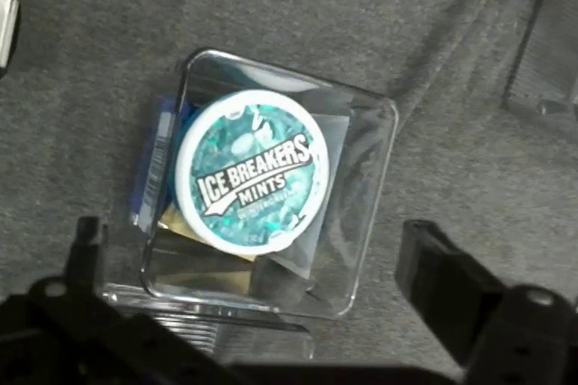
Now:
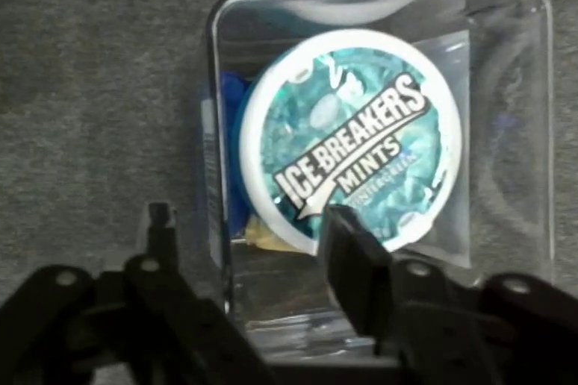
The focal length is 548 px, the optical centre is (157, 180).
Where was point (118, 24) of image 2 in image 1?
[110, 33]
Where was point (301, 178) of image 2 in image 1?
[214, 186]
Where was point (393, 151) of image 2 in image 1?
[280, 185]
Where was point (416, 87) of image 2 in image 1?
[306, 145]
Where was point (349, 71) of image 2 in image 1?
[266, 121]
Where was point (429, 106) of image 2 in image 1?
[311, 161]
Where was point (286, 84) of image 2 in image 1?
[222, 118]
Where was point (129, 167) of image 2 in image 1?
[88, 144]
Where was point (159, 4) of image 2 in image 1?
[145, 28]
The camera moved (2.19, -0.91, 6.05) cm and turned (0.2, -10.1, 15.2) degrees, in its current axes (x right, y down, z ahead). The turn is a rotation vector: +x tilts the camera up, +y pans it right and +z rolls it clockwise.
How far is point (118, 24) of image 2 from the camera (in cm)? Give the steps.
Same point in image 1: (110, 33)
Lens distortion: small
Corrected for the turn = (110, 33) rotated by (-0.2, 10.1, -15.2) degrees = (169, 40)
Disparity in x = 169 - 118 = 51 px
Pixels from centre = 169 - 157 = 12 px
Depth = (focal length * move right - pixels from centre * move ahead) / disparity = (548 * 2.19 - 12 * 6.05) / 51 = (1200.12 - 72.6) / 51 = 1127.52 / 51 = 22.1 cm
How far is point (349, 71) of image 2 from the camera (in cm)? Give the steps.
Same point in image 1: (266, 121)
Lens distortion: small
Corrected for the turn = (266, 121) rotated by (-0.2, 10.1, -15.2) degrees = (349, 79)
Disparity in y = 79 - 71 = 8 px, too small to triangulate
Depth by eye ≈ 16.6 cm
